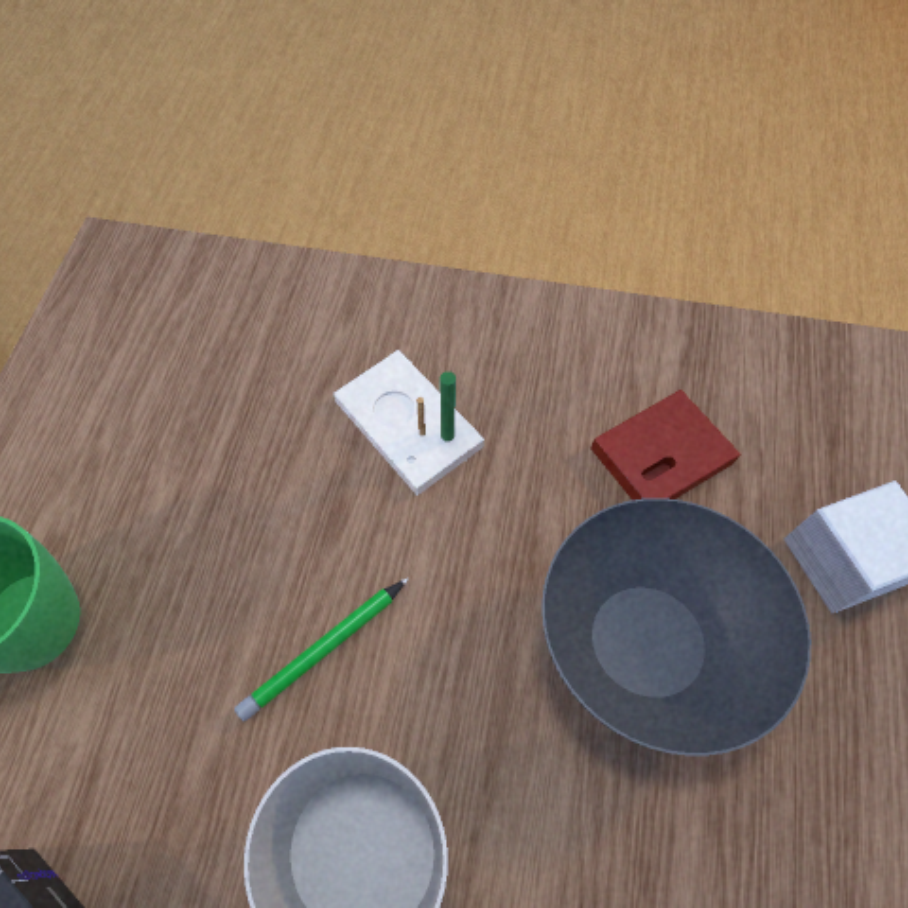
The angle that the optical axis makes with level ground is 63°.
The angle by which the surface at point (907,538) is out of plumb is 90°.
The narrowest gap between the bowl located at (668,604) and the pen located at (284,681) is 3.2 in.
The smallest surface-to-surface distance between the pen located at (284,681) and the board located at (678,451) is 5.3 in.
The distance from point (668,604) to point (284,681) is 8.1 in.
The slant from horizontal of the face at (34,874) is 90°.
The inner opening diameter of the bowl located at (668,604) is 4.6 in.
